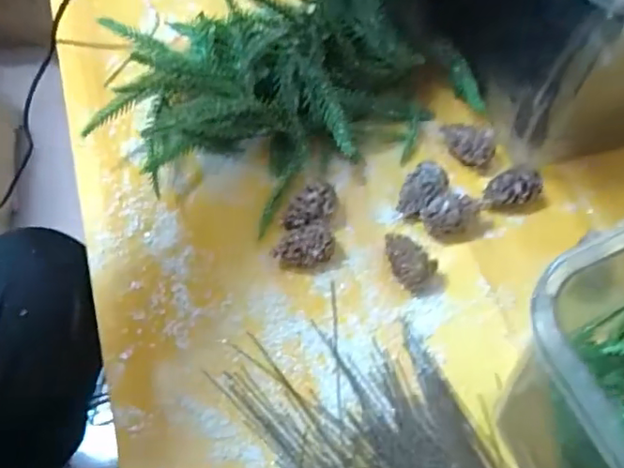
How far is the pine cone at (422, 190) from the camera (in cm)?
33.9
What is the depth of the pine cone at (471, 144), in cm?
35.5
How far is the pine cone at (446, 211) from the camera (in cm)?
33.3
